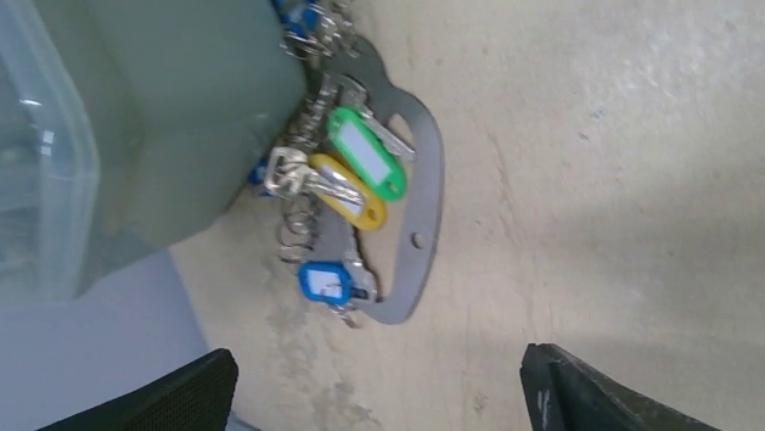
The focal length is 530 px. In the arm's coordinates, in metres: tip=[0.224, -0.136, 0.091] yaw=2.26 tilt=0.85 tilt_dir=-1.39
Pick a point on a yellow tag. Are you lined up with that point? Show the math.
Yellow tag: pixel (369, 213)
Going straight down, the gripper lands at: (542, 262)
Error right in the picture ≈ -0.096 m
Error up in the picture ≈ -0.006 m, after correcting for the viewing angle (in raw pixels, the point is above the landing spot)
Picture right, in the arm's axes = (cos(yaw), sin(yaw)) = (cos(2.26), sin(2.26)) = (-0.636, 0.772)
Picture up, in the arm's axes = (-sin(yaw), cos(yaw)) = (-0.772, -0.636)
Move = error right × picture right + error up × picture up = -0.096 × (-0.636, 0.772) + (-0.006) × (-0.772, -0.636) = (0.066, -0.070) m
Goal = tip + move = (0.224, -0.136) + (0.066, -0.070) = (0.290, -0.206) m
Length of the move = √(0.066² + (-0.070)²) = 0.096 m
Lined up (within 0.02 m)? 0.096 ≥ 0.02, so no
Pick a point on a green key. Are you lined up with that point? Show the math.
Green key: pixel (358, 144)
Going straight down, the gripper lands at: (542, 262)
Error right in the picture ≈ -0.096 m
Error up in the picture ≈ 0.030 m
Picture right, in the arm's axes = (cos(yaw), sin(yaw)) = (cos(2.26), sin(2.26)) = (-0.636, 0.772)
Picture up, in the arm's axes = (-sin(yaw), cos(yaw)) = (-0.772, -0.636)
Move = error right × picture right + error up × picture up = -0.096 × (-0.636, 0.772) + 0.030 × (-0.772, -0.636) = (0.038, -0.093) m
Goal = tip + move = (0.224, -0.136) + (0.038, -0.093) = (0.262, -0.229) m
Length of the move = √(0.038² + (-0.093)²) = 0.100 m
Lined up (within 0.02 m)? 0.100 ≥ 0.02, so no
